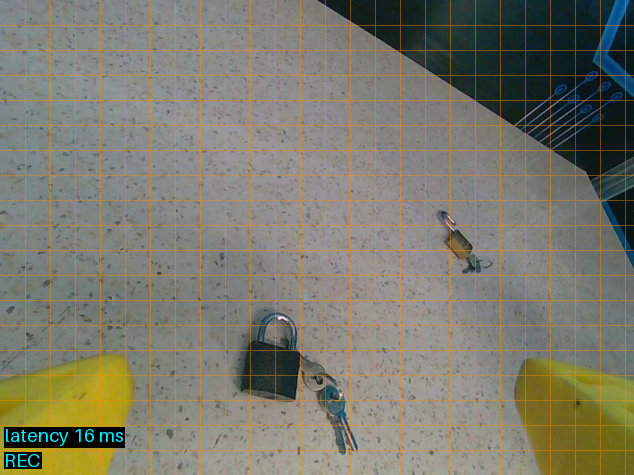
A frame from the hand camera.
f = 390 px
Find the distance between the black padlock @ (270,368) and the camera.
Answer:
22.0cm.
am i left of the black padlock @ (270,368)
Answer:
No.
